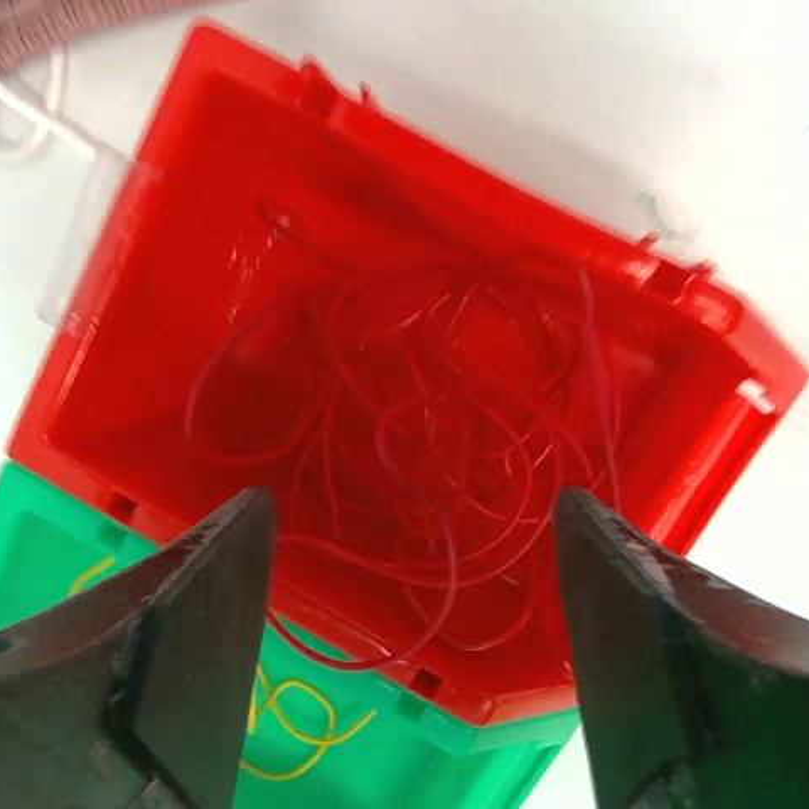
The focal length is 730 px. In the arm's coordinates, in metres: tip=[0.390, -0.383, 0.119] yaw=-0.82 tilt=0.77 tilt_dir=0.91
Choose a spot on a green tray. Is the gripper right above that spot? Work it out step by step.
Green tray: pixel (413, 774)
Spot straight below the gripper: (462, 424)
Offset right in the picture ≈ -0.019 m
Offset up in the picture ≈ -0.133 m
Picture right, in the arm's axes = (cos(yaw), sin(yaw)) = (cos(-0.82), sin(-0.82)) = (0.682, -0.731)
Picture up, in the arm's axes = (-sin(yaw), cos(yaw)) = (0.731, 0.682)
Move = offset right · picture right + offset up · picture up = -0.019 · (0.682, -0.731) + (-0.133) · (0.731, 0.682) = (-0.110, -0.077) m
New position = tip + move = (0.390, -0.383) + (-0.110, -0.077) = (0.280, -0.460) m
Distance to move = √((-0.110)² + (-0.077)²) = 0.134 m
Lined up (within 0.02 m)? 0.134 ≥ 0.02, so no
